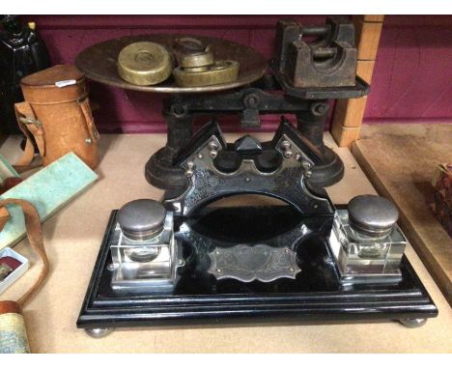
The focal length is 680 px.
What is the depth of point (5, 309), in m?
0.802
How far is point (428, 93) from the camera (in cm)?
126.1
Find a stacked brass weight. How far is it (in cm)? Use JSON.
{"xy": [204, 70], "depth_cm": 89.6}
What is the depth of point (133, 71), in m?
0.887
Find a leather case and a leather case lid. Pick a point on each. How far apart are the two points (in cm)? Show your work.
Leather case: pixel (57, 116), depth: about 104.9 cm
Leather case lid: pixel (51, 87), depth: about 102.0 cm
Offset across the image: about 4.0 cm
Depth offset = 104.9 - 102.0 = 2.9 cm
Distance = sqrt(offset across the image^2 + depth offset^2) = sqrt(4.0^2 + 2.9^2) = 4.9 cm
